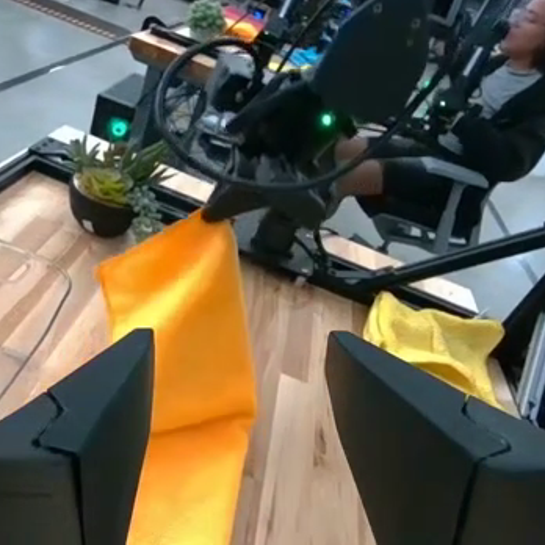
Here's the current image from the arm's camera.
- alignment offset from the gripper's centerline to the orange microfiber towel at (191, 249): left 0.8 in; down 2.5 in
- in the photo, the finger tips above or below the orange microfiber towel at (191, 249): below
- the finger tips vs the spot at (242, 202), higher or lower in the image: lower
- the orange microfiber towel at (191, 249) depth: 15.3 in
